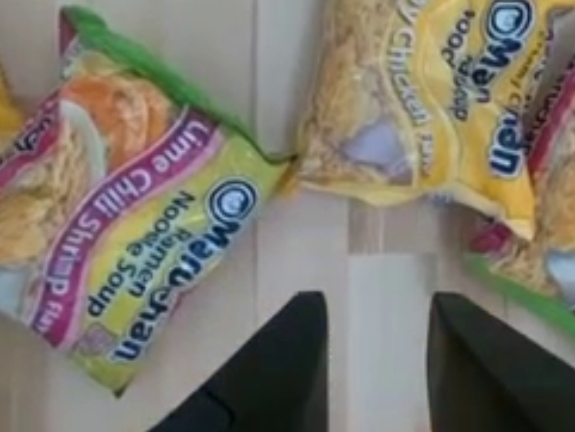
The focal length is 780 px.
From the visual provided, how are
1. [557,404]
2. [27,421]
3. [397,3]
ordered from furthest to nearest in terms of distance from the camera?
[27,421]
[397,3]
[557,404]

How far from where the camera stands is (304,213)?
36.8cm

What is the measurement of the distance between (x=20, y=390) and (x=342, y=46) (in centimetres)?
21.5

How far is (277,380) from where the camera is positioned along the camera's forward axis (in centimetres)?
7.8

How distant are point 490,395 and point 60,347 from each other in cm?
28.0

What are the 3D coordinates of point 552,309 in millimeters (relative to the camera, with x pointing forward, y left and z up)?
(359, -125, -44)

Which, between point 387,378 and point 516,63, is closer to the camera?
point 516,63

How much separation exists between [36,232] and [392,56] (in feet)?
0.53

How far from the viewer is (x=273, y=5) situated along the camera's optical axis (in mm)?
358

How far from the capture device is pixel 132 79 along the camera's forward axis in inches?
12.77

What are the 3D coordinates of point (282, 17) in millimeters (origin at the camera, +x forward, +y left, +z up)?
(359, 2, 93)

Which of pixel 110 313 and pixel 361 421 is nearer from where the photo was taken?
pixel 110 313

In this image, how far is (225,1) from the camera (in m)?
0.35

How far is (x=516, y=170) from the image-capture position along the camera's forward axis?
1.035ft

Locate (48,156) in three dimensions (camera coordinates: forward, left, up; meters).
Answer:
(0.317, 0.097, 0.025)

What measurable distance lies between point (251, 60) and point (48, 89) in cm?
9.3

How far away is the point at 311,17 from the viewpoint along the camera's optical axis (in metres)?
0.36

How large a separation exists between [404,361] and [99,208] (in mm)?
164

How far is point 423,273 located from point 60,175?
175mm

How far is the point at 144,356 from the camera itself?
0.35m

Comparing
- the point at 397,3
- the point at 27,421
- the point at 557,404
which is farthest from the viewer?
the point at 27,421

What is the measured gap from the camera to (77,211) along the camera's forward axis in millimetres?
322

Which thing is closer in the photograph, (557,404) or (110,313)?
(557,404)
